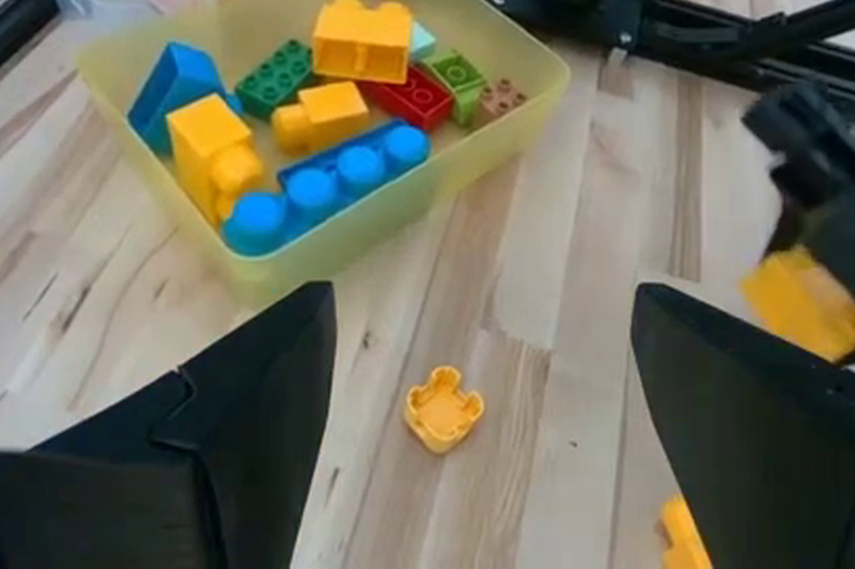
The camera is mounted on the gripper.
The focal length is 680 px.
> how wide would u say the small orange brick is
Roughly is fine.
35 mm
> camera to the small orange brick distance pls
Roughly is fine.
350 mm
